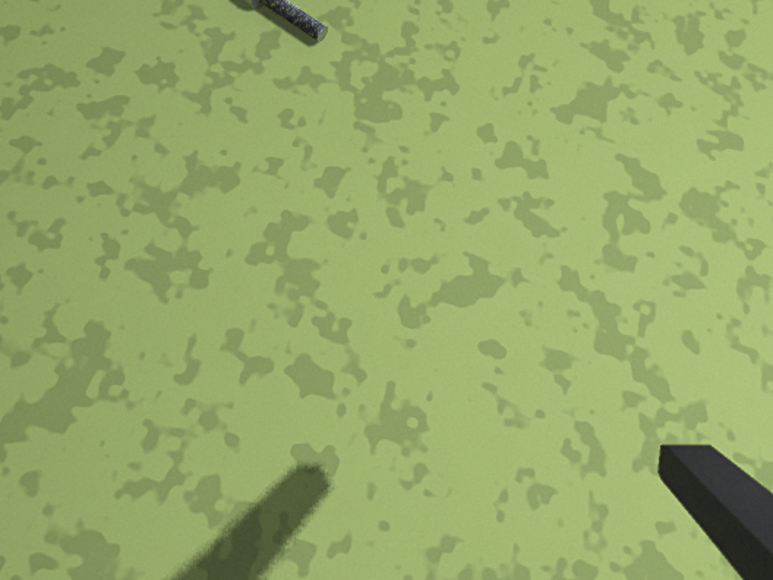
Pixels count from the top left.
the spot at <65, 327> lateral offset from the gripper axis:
Left by 2.8 in
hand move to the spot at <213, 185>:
Left by 1.4 in, then up by 1.1 in, then forward by 4.5 in
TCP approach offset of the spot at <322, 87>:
5.5 in
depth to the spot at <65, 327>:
7.0 in
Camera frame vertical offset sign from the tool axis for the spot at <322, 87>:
Up
